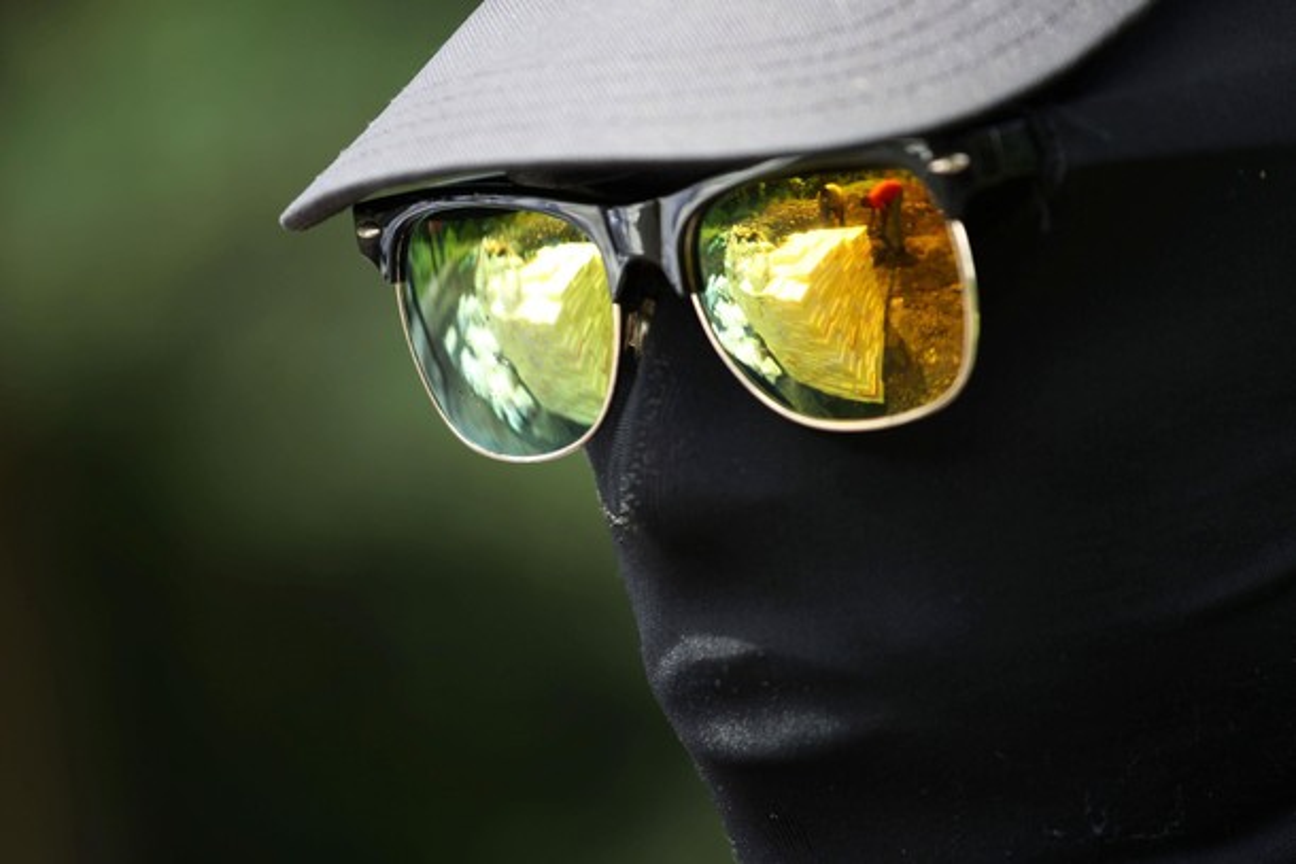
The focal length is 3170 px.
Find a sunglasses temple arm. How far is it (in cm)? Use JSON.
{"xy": [995, 156], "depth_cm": 54.5}
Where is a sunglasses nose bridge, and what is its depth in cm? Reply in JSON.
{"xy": [638, 245], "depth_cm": 58.9}
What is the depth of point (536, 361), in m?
0.642
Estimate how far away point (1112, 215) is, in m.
0.573
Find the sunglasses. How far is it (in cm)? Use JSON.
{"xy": [731, 249], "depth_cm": 58.1}
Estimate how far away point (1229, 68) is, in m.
0.567
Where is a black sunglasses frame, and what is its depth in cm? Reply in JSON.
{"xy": [674, 236], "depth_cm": 58.1}
